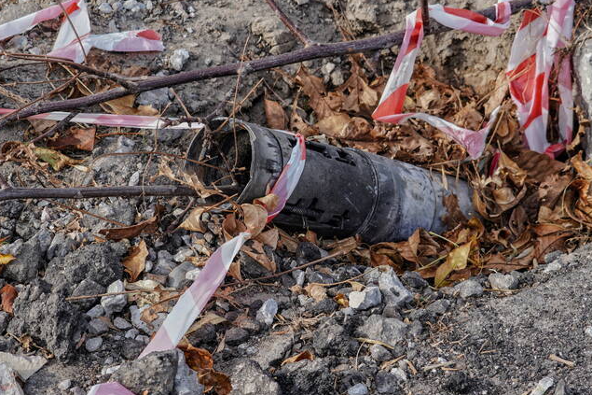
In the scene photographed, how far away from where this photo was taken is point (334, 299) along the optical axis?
8.30 feet

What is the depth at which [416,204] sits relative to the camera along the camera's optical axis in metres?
3.13

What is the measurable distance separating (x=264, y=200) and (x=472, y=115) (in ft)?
4.62

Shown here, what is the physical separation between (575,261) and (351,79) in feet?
5.05

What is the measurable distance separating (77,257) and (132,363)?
2.10 ft

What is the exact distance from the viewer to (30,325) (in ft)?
7.50

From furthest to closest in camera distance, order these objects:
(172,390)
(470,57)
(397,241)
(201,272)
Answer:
(470,57) → (397,241) → (201,272) → (172,390)

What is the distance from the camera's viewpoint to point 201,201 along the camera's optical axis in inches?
111

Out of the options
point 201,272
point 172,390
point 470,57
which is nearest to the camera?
point 172,390

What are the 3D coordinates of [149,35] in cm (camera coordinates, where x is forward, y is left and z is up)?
(348, 71, 79)

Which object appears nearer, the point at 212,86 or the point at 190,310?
the point at 190,310

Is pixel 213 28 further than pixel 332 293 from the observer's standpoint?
Yes

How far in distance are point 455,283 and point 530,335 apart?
640mm

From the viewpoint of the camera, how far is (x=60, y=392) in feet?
6.92

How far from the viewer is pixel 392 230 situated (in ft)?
10.1

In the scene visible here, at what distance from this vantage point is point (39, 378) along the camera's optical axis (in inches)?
85.2

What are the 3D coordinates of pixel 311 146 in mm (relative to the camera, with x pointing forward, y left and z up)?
(2886, -66, 210)

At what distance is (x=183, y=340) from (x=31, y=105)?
1282 mm

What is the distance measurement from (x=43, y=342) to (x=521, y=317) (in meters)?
1.56

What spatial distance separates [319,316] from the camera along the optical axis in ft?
7.91

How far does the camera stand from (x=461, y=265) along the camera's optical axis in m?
2.97

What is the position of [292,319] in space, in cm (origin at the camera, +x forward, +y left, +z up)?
(241, 1, -42)

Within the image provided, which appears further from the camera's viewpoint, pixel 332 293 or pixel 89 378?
pixel 332 293
